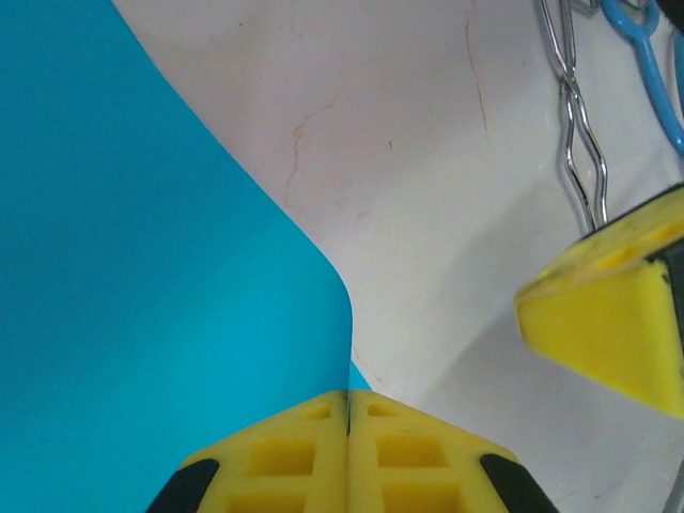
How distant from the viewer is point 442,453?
6.6cm

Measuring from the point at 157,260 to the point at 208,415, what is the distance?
0.165 feet

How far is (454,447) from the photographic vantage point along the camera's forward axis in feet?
0.217

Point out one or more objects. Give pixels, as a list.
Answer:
- twisted metal wire [577, 139]

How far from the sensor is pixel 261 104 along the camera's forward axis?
0.154 meters

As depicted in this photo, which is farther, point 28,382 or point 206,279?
point 206,279

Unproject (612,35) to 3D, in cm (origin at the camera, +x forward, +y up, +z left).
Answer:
(28.4, 15.0, -18.4)

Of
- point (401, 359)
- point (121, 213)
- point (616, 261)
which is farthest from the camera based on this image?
point (401, 359)

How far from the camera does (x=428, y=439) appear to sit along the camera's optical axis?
2.77 inches

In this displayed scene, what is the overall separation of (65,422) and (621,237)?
16.0 cm

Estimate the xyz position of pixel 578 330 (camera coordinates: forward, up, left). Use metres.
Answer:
(0.102, -0.018, -0.058)

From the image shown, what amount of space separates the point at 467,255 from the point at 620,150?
0.156 m

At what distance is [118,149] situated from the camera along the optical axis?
0.423 ft

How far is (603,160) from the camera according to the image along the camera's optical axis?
24.8cm

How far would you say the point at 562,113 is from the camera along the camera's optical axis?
0.244 meters

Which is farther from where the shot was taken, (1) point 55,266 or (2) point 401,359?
(2) point 401,359

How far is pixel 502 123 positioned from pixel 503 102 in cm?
1.3

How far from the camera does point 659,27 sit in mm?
314
